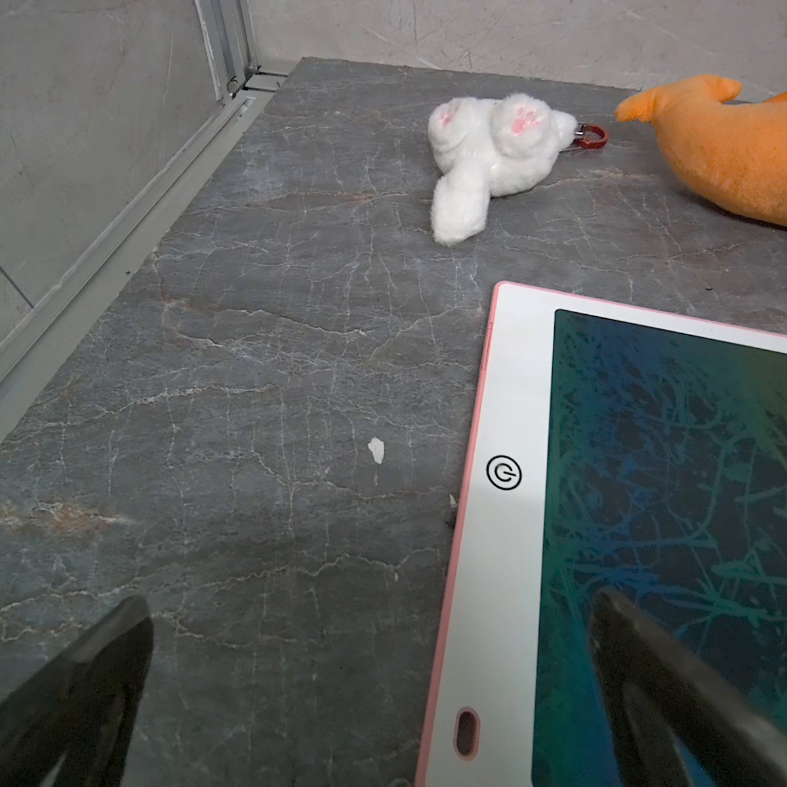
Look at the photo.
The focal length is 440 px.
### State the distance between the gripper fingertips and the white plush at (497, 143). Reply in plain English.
Something like 22.7 cm.

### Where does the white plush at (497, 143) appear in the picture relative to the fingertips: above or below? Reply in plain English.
The white plush at (497, 143) appears above the fingertips in the picture.

